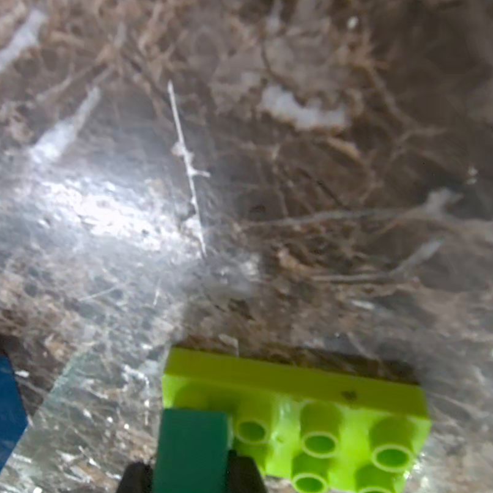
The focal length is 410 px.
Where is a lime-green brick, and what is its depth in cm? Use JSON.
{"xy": [328, 430], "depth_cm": 9.4}
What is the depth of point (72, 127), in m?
0.086
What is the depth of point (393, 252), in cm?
8.5
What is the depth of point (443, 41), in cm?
6.6
